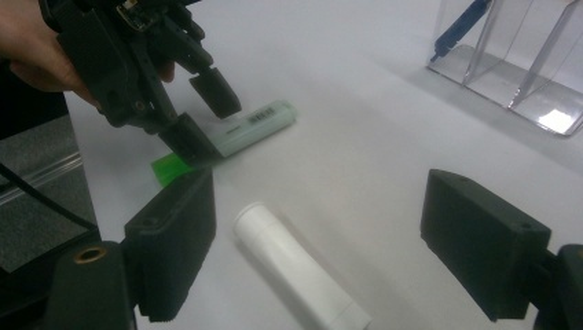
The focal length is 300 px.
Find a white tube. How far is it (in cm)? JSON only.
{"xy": [337, 312], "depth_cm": 14.0}
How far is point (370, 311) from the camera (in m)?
0.157
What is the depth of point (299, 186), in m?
0.213
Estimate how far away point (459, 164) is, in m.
0.209
